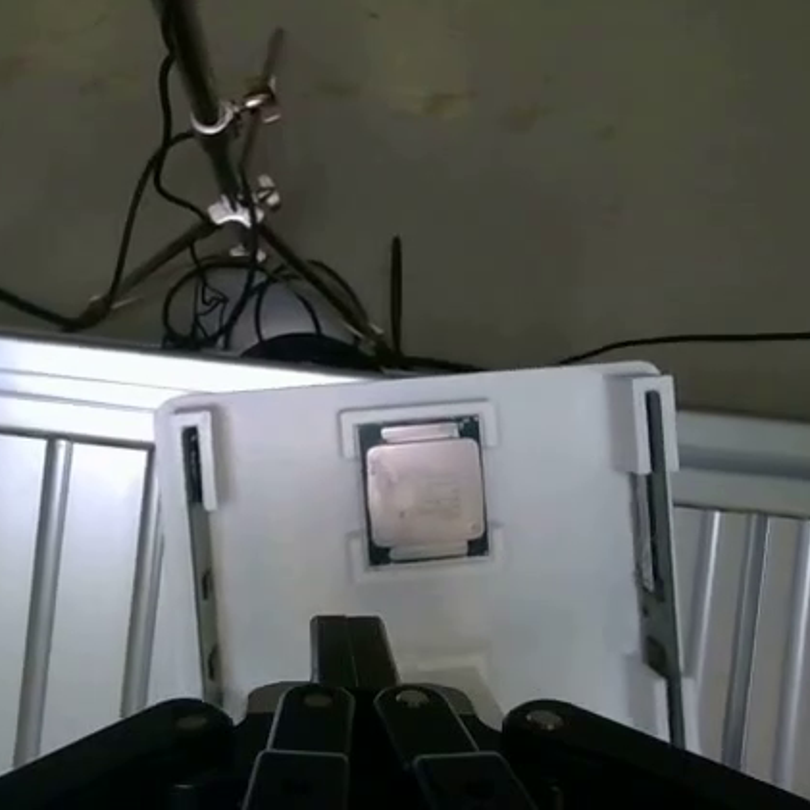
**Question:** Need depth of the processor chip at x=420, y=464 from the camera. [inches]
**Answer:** 11

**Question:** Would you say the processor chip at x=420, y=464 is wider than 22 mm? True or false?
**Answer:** true

